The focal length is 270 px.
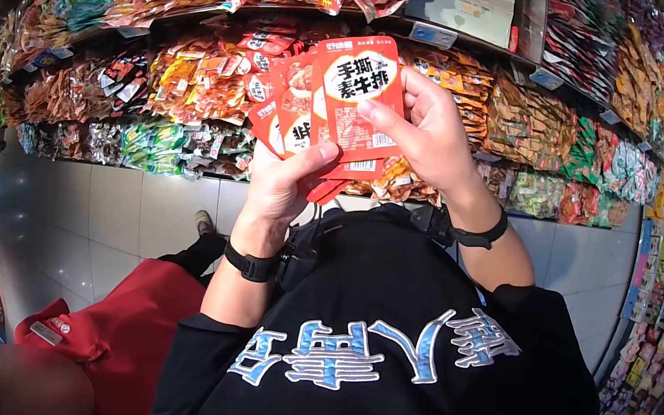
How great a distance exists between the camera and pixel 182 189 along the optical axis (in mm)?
1476

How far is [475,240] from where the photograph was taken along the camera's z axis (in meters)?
0.27

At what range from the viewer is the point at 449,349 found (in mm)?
203

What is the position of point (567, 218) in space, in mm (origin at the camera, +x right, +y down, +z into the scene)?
(1055, 66, 873)

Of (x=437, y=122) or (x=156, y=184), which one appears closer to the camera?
(x=437, y=122)

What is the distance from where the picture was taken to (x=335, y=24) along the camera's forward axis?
48.9 cm

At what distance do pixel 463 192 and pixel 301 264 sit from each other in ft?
0.64

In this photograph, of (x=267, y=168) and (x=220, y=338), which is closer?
(x=267, y=168)

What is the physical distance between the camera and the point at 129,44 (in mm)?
488

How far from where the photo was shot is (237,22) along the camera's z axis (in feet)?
1.59

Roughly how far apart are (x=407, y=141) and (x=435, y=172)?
3.7cm

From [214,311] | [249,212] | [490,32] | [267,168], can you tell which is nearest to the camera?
[267,168]

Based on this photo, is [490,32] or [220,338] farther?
[490,32]

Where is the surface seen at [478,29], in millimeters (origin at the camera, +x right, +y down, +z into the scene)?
(317, -366, 418)

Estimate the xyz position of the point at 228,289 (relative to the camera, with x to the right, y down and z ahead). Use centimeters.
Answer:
(-12.6, 10.2, 30.8)

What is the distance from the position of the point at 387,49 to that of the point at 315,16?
40.8cm

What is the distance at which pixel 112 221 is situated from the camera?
147.1 centimetres

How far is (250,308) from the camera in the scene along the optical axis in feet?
1.07

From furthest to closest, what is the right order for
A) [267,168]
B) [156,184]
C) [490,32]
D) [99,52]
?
[156,184]
[99,52]
[490,32]
[267,168]

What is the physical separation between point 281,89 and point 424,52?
47.3 centimetres

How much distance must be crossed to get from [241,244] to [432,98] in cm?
24.2

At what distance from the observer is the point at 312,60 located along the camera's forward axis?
0.690ft

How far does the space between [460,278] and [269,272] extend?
0.24 metres
